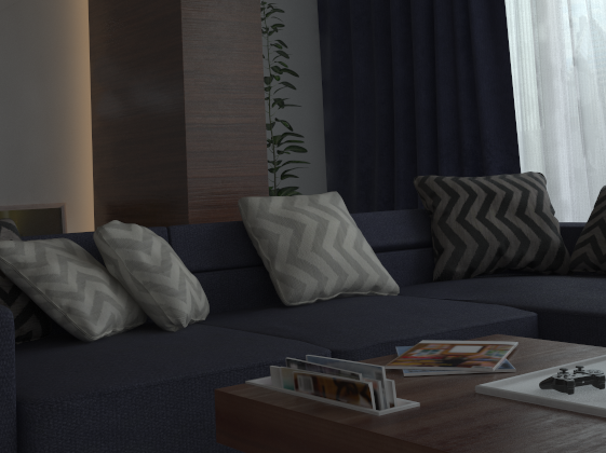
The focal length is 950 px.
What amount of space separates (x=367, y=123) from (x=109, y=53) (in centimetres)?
169

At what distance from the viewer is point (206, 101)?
4.50 meters

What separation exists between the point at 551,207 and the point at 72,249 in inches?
81.0

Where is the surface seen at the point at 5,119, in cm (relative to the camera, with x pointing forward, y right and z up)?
(511, -159, 58)

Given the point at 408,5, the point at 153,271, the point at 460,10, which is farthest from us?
the point at 408,5

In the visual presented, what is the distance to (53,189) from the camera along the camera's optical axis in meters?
5.28

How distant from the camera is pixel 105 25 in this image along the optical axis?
5073 mm

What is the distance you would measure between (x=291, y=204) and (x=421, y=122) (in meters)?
2.14

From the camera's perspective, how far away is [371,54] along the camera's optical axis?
5.83m

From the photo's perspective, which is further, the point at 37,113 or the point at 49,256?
the point at 37,113

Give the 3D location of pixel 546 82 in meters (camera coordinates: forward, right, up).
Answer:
(4.82, 1.24, 0.73)

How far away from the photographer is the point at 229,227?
136 inches

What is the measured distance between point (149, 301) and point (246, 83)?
201 cm

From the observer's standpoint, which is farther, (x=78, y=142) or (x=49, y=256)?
(x=78, y=142)

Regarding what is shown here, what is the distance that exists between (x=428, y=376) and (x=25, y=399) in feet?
2.89

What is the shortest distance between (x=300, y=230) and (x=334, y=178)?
111 inches

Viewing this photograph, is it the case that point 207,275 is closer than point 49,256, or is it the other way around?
point 49,256

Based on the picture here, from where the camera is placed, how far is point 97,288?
2770mm

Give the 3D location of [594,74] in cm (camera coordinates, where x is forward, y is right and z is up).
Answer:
(463, 144, 74)

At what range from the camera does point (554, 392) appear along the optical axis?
67.1 inches

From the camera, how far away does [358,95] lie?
5.89 m

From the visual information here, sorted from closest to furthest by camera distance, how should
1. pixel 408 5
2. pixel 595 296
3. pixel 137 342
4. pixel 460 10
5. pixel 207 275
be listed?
pixel 137 342 < pixel 595 296 < pixel 207 275 < pixel 460 10 < pixel 408 5

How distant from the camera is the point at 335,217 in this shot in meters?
3.49
